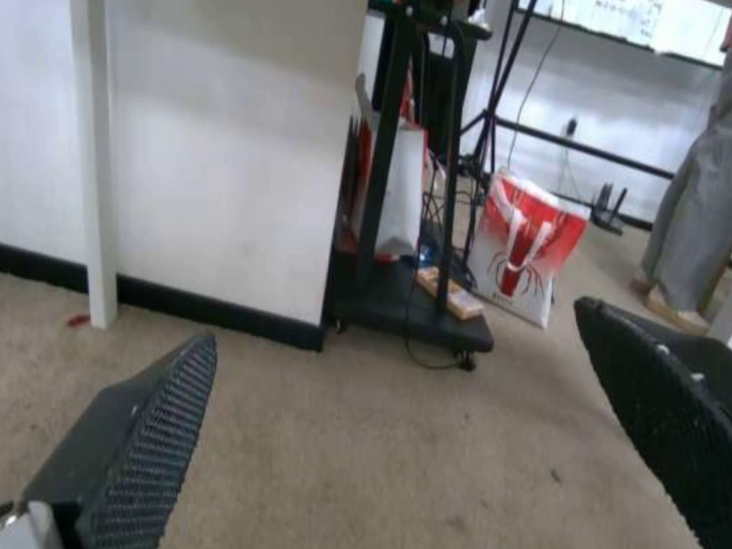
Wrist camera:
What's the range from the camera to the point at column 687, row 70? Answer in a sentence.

From where the picture was taken, the point at column 687, row 70 is about 106.8 inches away.

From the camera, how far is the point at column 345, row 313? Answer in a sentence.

The range from the camera to the point at column 345, row 313 is 38.8 inches.

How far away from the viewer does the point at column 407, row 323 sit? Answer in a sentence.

The distance from the camera to the point at column 407, row 323 is 39.2 inches.

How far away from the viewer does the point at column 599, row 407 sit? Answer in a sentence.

The z-distance from the camera to the point at column 599, row 407 is 42.1 inches.

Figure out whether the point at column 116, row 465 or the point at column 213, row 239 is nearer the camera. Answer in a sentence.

The point at column 213, row 239 and the point at column 116, row 465 differ in depth, and the closer of them is the point at column 116, row 465.

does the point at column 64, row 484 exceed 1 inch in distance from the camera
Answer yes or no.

Yes

